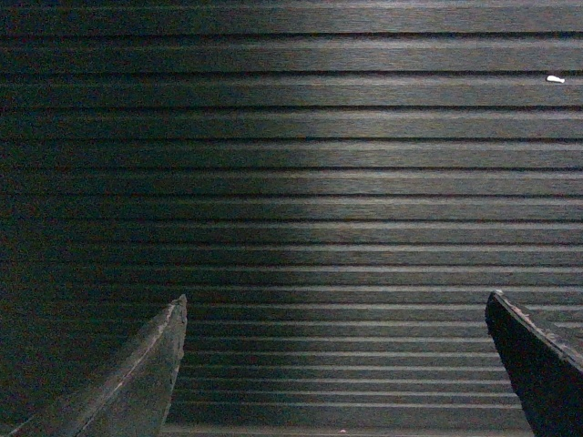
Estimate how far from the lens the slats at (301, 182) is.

The range from the camera to the slats at (301, 182) is 0.295 m.

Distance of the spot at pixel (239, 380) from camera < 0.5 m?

Yes

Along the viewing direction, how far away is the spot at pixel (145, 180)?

From the viewpoint of this photo, the spot at pixel (145, 180) is 0.296 m away.

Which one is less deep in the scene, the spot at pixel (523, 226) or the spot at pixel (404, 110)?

Weighing the spot at pixel (523, 226) against the spot at pixel (404, 110) for camera distance, the nearer is the spot at pixel (404, 110).

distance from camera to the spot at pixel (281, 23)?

From where the picture was taken, the spot at pixel (281, 23) is about 0.237 m away.

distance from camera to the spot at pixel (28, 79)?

The spot at pixel (28, 79) sits 0.259 m from the camera.

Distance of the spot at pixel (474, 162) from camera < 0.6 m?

Yes

